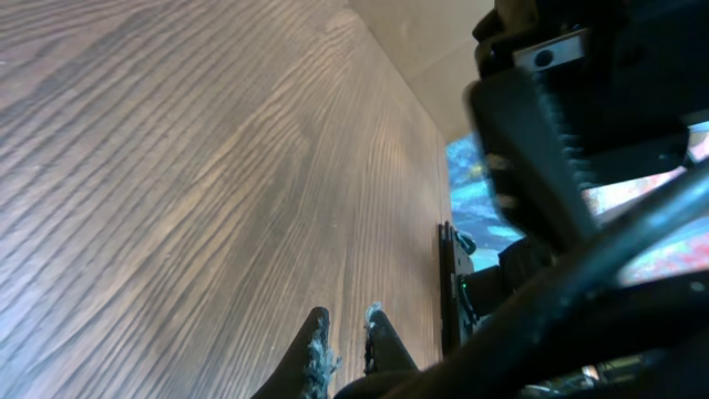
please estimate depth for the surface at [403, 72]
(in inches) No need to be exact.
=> 35 in
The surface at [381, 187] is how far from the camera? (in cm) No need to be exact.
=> 52 cm
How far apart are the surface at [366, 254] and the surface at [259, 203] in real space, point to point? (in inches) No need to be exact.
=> 6 in
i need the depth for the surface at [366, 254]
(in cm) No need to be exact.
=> 42 cm
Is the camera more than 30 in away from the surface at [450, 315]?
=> nope
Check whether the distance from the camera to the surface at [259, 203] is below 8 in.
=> nope
